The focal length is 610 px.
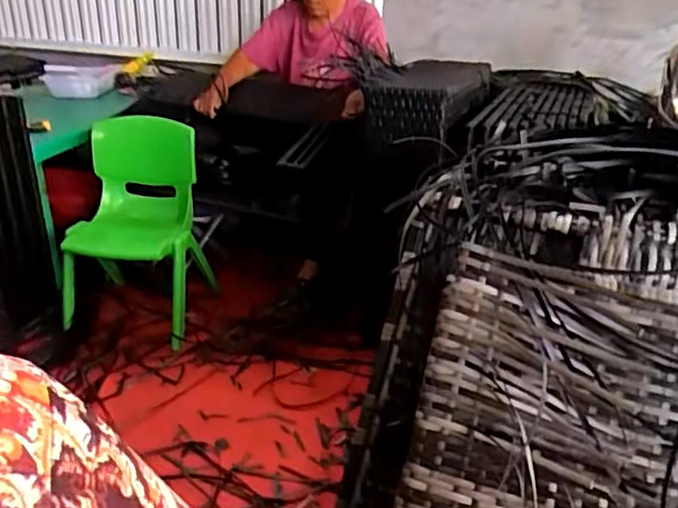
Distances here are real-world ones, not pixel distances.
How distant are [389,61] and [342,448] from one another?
92.1cm

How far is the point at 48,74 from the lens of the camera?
6.755 ft

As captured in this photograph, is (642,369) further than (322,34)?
No

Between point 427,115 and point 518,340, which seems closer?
point 518,340

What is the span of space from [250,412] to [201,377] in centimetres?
19.0

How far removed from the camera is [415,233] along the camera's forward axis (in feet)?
3.12

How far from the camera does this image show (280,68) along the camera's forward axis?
210.8cm

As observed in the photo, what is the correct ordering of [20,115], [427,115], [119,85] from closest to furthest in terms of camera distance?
[427,115], [20,115], [119,85]

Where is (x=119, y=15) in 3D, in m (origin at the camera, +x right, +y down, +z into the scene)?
(-0.856, -0.930, 2.383)

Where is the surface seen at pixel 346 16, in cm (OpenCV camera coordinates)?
(2.4, -76.1, 195.7)

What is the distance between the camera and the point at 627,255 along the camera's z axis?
0.80 m

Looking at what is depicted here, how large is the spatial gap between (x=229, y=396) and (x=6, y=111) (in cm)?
84.8

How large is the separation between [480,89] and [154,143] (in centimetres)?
88.1

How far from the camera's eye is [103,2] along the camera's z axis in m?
2.43

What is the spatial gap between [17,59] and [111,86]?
73.2cm

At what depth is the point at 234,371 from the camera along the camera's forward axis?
1.45 metres

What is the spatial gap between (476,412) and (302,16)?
1486 millimetres

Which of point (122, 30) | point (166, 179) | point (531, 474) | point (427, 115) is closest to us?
point (531, 474)

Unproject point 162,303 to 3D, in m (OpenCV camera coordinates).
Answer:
(-0.499, 0.140, 1.722)

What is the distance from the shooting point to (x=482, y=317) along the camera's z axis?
30.54 inches

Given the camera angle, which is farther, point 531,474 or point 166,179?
point 166,179

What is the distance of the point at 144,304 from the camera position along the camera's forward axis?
67.33 inches

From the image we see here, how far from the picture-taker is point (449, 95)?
133.4cm
